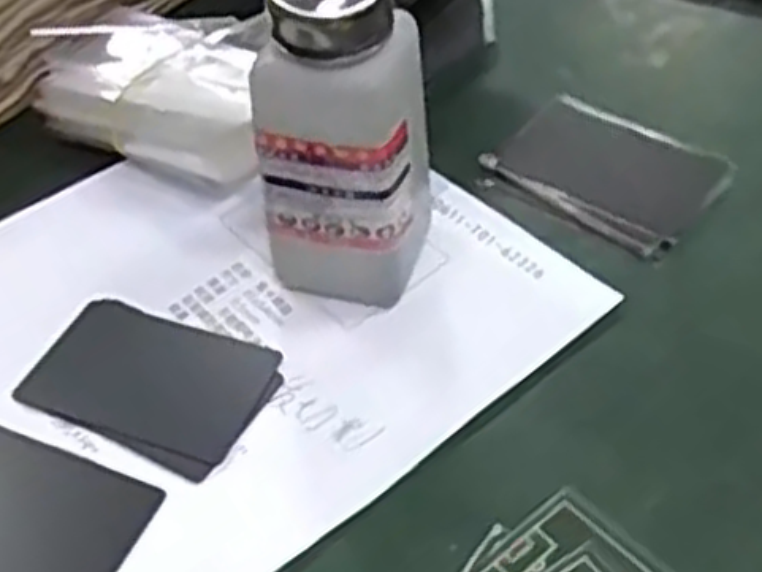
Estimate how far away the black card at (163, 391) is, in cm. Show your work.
Edges: (59, 337), (250, 424)
Actual span ≈ 7.8 cm
Span in the image = √((250 − 59)² + (424 − 337)²) = 210 px
Focal length ≈ 1100 px
Distance from the camera = focal length × actual span / span in the image = 1100 × 7.8 / 210 = 40.9 cm
